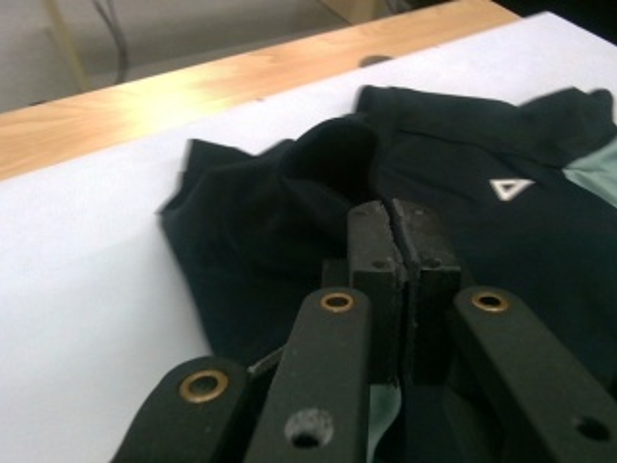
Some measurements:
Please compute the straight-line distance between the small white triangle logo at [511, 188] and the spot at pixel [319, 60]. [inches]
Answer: Approximately 9.8in
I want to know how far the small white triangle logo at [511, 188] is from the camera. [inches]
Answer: Approximately 9.6in
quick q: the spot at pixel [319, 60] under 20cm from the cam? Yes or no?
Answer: No
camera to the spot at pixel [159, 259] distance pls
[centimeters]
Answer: Approximately 23.4cm
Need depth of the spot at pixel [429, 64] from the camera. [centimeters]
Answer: Approximately 38.4cm
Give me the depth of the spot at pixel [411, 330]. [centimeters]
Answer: Approximately 8.2cm
